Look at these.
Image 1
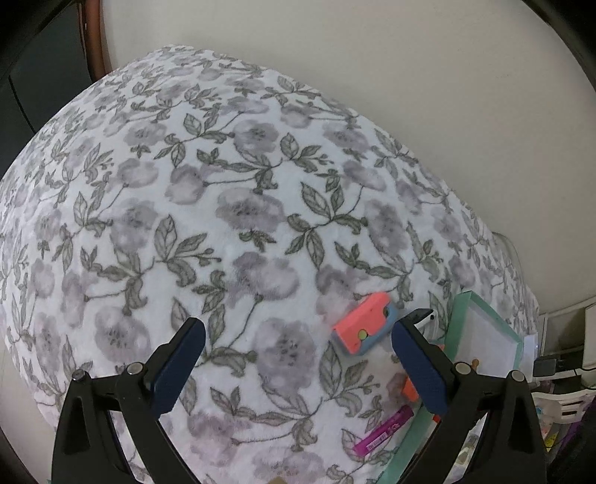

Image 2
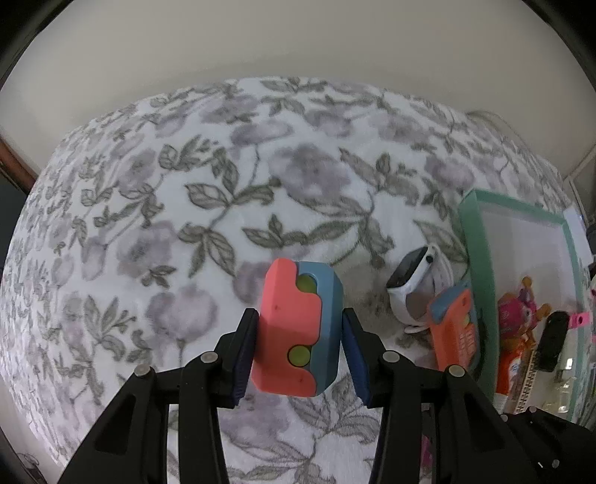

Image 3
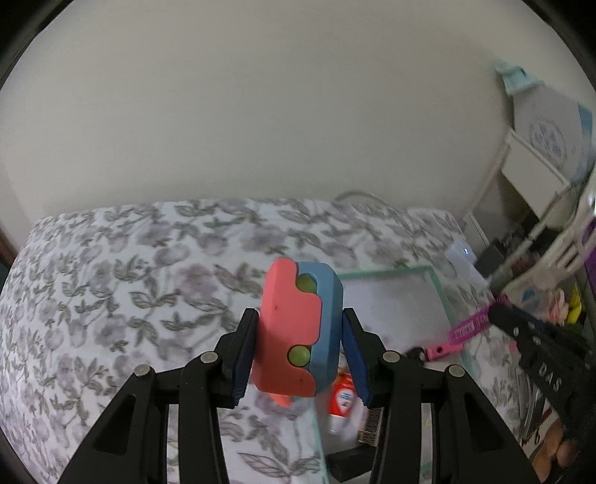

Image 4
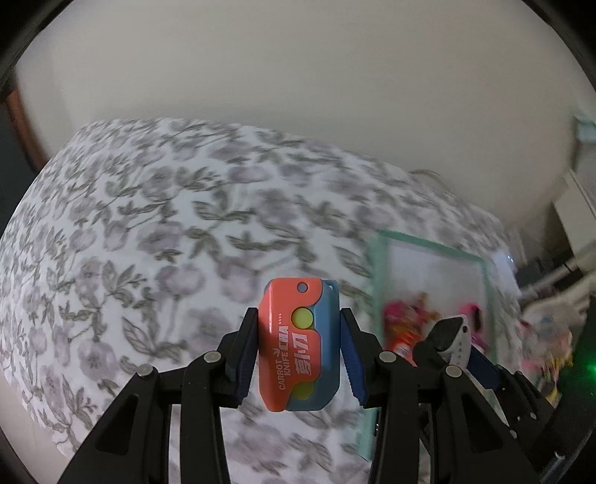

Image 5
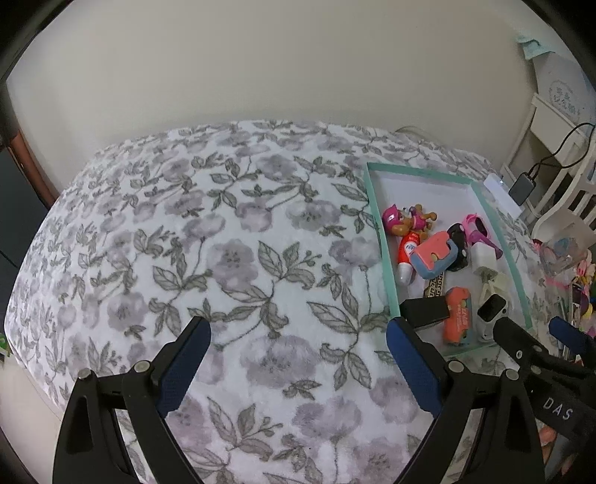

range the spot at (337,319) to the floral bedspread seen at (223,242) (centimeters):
17
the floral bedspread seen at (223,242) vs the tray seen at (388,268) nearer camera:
tray
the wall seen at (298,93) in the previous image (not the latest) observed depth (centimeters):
36
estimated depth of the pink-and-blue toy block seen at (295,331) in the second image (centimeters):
11
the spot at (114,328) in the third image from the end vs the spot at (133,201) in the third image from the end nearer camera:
spot at (114,328) in the third image from the end
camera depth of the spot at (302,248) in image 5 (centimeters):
29
